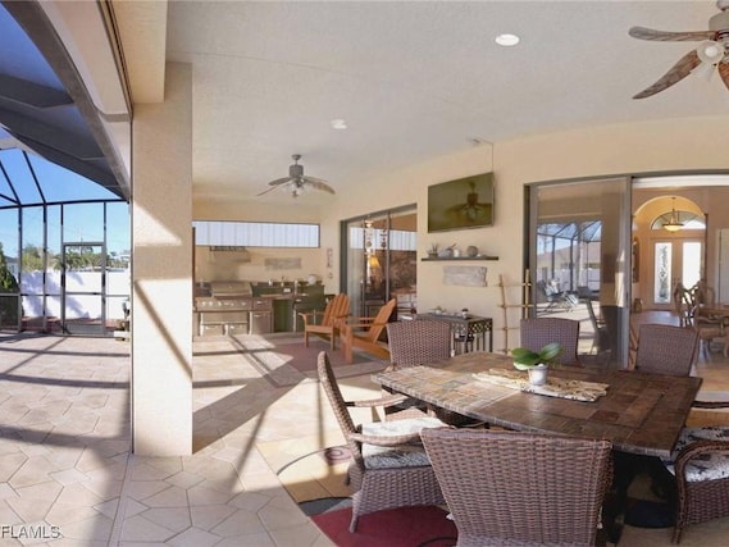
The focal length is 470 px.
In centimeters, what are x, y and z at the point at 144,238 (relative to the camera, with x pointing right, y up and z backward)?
(-142, 22, -308)

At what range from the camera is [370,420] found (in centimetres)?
382

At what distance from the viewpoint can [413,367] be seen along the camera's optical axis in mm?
3077

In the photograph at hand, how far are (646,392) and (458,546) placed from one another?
1398mm

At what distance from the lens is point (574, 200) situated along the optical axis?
4.99m

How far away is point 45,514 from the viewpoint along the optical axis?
2435 millimetres

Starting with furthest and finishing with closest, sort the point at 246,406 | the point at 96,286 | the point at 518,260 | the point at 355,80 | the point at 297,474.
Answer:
the point at 96,286, the point at 518,260, the point at 246,406, the point at 355,80, the point at 297,474

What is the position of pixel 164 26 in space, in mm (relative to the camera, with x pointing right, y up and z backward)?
(-931, 1155, -2219)

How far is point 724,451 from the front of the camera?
81.3 inches

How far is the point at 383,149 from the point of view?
5.72 meters

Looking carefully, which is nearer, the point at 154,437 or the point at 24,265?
the point at 154,437

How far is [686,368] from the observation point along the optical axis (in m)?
2.93

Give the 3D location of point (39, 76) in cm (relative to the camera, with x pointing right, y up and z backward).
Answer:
(-196, 119, -290)

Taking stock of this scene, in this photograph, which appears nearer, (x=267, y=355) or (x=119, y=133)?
(x=119, y=133)

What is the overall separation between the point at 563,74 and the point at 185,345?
327 centimetres

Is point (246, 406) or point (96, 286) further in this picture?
point (96, 286)

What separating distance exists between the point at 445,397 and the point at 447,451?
0.89 m

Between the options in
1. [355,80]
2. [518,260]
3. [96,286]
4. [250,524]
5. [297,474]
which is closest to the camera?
[250,524]

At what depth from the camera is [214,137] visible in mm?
5193

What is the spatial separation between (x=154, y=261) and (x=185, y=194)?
0.49 metres

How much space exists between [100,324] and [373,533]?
706cm

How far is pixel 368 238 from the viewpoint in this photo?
8518mm

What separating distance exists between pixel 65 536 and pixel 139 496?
0.40 m
